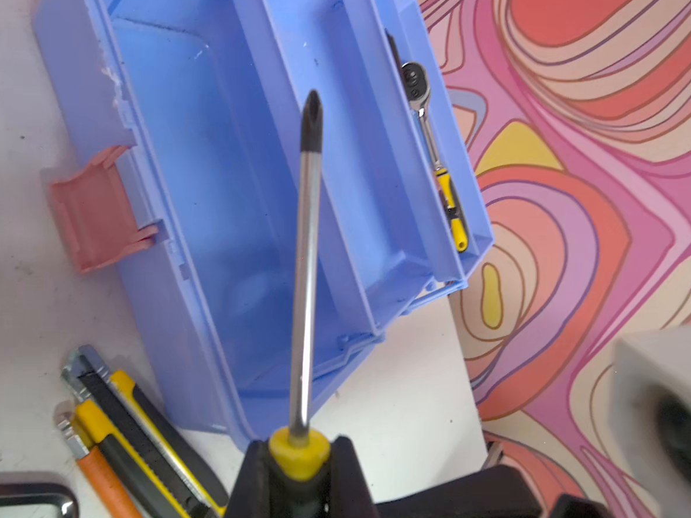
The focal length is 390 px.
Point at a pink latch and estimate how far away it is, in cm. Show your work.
Position in the image: (99, 232)
Endpoints: (86, 167), (118, 260)
Size in pixels = sqrt((118 - 86)**2 + (260 - 167)**2) = 98 px
True size ~ 4.7 cm
Depth = focal length * true size / size in pixels = 390 * 4.7 / 98 = 18.7 cm
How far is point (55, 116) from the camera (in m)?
0.224
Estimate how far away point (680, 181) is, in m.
0.470
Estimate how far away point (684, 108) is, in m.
0.465
